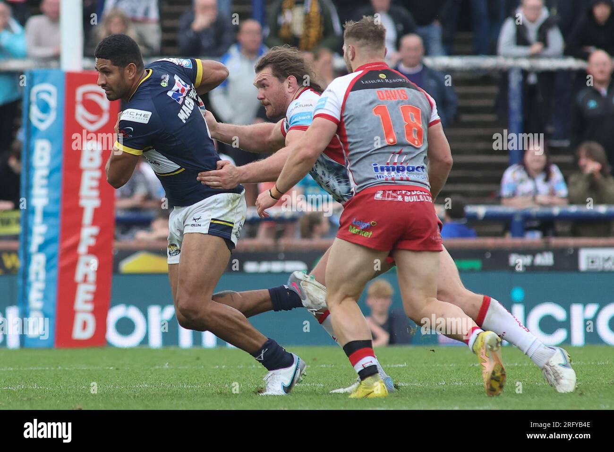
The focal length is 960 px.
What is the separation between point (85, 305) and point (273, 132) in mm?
4949

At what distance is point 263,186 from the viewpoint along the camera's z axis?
42.5 feet

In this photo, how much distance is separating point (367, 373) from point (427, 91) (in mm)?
7735

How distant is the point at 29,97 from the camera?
1135 cm

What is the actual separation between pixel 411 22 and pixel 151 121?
8159 mm

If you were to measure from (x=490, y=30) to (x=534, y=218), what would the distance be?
3.92 metres

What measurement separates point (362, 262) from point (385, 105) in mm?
996

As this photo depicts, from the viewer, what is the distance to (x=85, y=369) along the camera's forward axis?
8664 millimetres

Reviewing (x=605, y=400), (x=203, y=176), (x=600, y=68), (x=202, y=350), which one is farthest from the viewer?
(x=600, y=68)

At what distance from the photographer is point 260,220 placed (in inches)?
512

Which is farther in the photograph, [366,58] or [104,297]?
[104,297]

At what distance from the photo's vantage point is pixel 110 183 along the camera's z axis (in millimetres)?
6617

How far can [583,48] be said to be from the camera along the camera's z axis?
46.3 feet

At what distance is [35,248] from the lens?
11297mm

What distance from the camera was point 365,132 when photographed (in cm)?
599

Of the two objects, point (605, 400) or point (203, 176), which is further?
point (203, 176)

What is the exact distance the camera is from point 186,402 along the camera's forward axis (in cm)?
599

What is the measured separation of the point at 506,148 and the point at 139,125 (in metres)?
9.78

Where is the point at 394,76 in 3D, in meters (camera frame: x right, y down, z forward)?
(0.57, -0.96, 6.17)

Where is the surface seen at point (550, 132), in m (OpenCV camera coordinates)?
(3.71, -1.43, 14.61)

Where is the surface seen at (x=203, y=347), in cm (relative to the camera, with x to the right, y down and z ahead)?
(-124, 145, 1146)

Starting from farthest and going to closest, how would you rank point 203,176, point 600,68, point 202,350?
point 600,68 > point 202,350 > point 203,176

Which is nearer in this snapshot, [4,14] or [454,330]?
[454,330]
